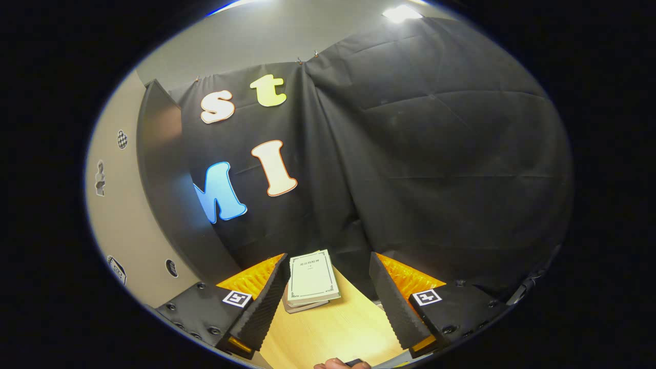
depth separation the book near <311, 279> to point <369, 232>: 33.7 cm.
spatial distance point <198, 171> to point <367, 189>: 82.0 cm.
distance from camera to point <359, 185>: 78.1 cm.
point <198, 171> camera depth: 59.0 cm.
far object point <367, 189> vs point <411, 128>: Point <367, 189>.
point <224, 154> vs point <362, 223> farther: Point <362, 223>.
